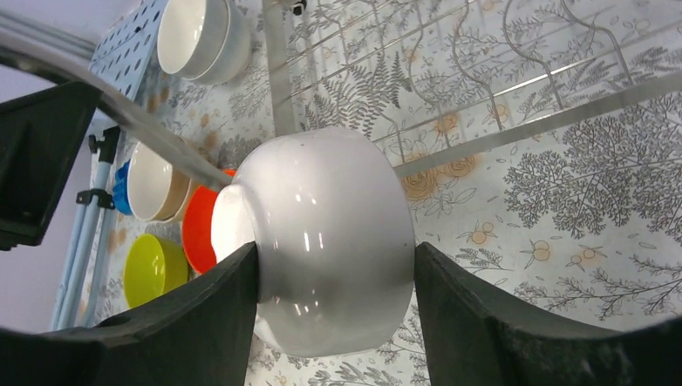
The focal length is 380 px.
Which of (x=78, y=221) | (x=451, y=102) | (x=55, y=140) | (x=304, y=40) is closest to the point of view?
(x=55, y=140)

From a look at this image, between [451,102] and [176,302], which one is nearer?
[176,302]

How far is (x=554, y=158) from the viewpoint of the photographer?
0.285 metres

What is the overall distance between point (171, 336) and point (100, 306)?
76.1 centimetres

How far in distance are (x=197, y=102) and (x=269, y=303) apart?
1.691 ft

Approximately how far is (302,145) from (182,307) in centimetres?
8.6

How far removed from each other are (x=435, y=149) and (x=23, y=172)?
291 millimetres

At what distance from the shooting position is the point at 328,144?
0.152m

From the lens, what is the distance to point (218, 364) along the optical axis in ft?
0.305

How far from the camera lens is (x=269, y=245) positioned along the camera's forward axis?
5.37 inches

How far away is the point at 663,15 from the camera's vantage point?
0.848 ft

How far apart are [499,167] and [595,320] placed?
0.128 meters

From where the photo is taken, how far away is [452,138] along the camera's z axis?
0.335m

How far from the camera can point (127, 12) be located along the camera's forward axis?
2.583 feet

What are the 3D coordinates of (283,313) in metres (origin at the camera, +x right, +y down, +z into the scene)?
(-0.021, 0.045, 0.138)

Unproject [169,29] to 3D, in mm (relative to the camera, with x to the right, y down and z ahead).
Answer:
(-223, -213, 490)

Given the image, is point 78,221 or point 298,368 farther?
point 78,221

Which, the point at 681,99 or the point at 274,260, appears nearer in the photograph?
the point at 274,260

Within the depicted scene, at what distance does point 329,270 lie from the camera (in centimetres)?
13.2

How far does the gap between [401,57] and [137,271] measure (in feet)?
1.541

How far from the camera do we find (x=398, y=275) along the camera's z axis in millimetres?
141

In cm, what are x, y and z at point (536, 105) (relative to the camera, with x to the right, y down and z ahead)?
(15.4, -6.8, 29.7)

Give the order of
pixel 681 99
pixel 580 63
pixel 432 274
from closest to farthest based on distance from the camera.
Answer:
pixel 432 274 → pixel 681 99 → pixel 580 63
